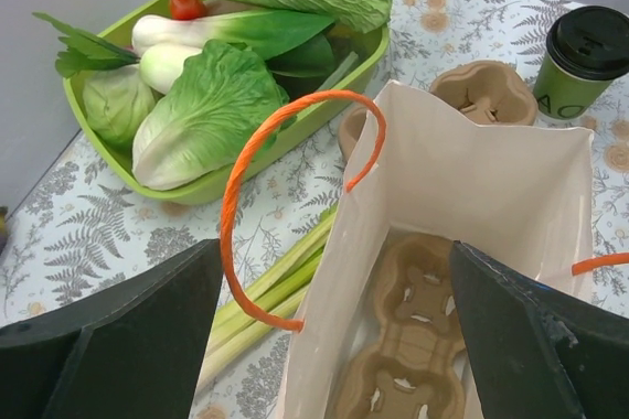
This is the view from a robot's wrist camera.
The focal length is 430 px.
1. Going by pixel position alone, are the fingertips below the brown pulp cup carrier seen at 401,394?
No.
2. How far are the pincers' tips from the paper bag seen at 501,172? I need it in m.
The gap is 0.158 metres.
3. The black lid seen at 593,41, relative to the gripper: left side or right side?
I'm going with right.
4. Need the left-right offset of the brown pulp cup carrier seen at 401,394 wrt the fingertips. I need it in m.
About 0.059 metres to the right, I think.
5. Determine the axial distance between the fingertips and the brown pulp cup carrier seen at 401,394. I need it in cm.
Estimated 3.8 centimetres.
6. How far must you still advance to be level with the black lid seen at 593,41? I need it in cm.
31.8 centimetres or so.
